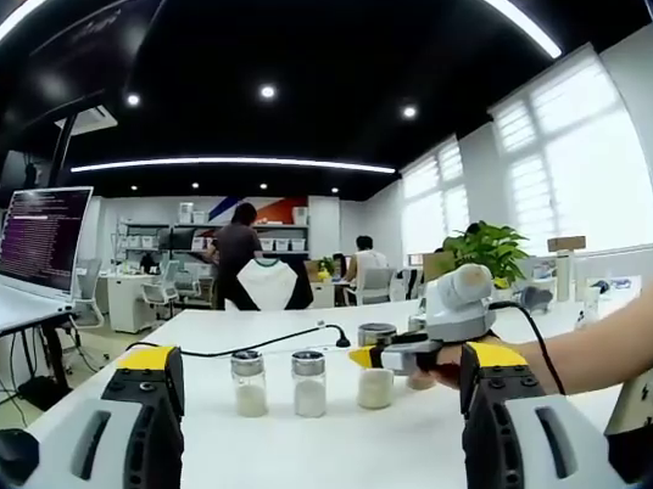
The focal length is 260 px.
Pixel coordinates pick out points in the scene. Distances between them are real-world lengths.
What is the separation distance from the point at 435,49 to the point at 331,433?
2.78 metres

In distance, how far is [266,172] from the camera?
15.853 feet

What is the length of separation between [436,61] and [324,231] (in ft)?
13.23

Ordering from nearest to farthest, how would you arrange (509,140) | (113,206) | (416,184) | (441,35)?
(441,35) → (509,140) → (416,184) → (113,206)

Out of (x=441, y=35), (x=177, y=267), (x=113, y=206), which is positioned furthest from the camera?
(x=113, y=206)

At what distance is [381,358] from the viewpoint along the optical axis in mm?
265

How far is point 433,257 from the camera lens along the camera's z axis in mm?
1062

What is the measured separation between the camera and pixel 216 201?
5.14 m

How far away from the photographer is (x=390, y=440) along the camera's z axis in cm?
22.2

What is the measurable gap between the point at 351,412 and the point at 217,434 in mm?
180

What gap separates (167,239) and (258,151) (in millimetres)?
2044

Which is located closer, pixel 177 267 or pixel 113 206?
pixel 177 267

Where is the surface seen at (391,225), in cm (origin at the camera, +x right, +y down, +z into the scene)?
(126.2, -36.2, 484.4)

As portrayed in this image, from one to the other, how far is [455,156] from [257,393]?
3.59 metres

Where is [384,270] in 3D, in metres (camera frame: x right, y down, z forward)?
(0.671, 0.306, 2.915)

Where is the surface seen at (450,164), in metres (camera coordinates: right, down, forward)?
(1.737, -1.105, 3.168)

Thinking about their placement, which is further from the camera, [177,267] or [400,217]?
[400,217]

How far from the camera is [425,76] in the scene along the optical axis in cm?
218.3

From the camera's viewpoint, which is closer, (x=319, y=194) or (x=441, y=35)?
(x=441, y=35)

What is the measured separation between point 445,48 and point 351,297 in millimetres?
2948

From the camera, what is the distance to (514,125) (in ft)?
6.41

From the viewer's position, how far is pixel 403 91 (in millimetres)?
2515

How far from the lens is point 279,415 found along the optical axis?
0.948 ft
